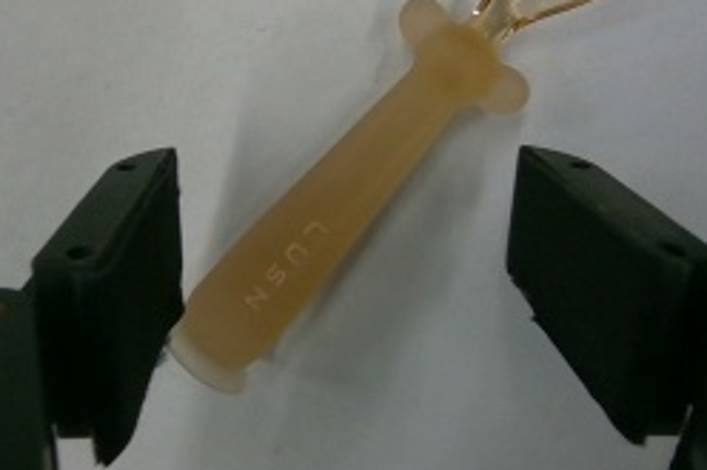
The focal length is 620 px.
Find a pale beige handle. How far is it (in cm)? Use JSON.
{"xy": [272, 272], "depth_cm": 11.6}
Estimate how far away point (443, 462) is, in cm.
12.7
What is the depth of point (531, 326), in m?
0.122
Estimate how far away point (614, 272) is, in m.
0.074
